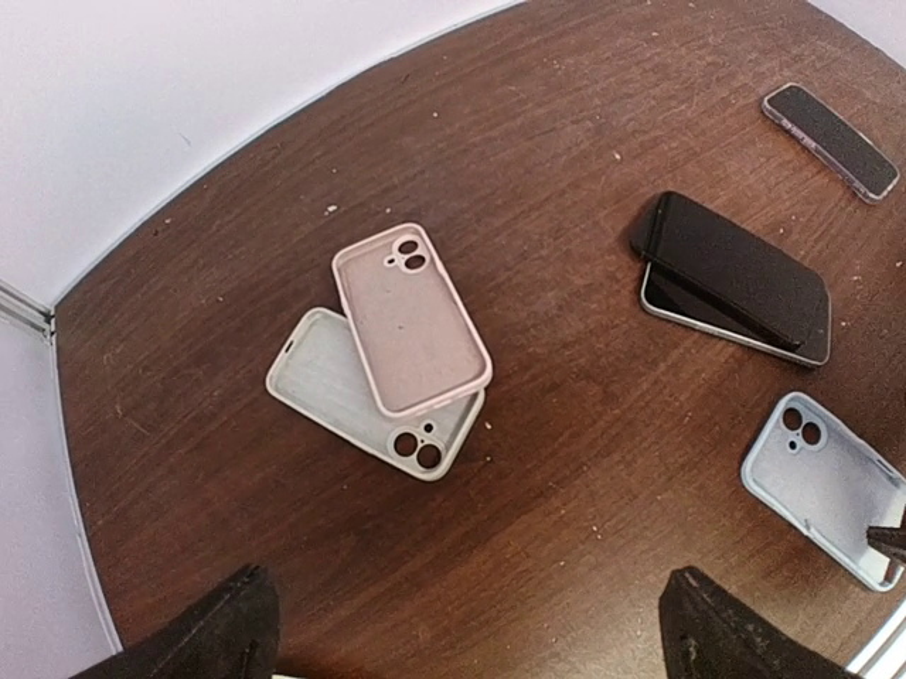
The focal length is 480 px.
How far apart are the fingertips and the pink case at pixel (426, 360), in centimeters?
22.2
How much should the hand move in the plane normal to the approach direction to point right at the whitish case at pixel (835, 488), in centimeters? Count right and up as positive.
(24.3, -9.5)
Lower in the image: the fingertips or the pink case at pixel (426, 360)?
the fingertips
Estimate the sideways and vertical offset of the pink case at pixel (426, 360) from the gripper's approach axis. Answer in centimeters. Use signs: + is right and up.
(-2.8, -4.4)
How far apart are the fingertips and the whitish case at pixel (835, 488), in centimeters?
28.9
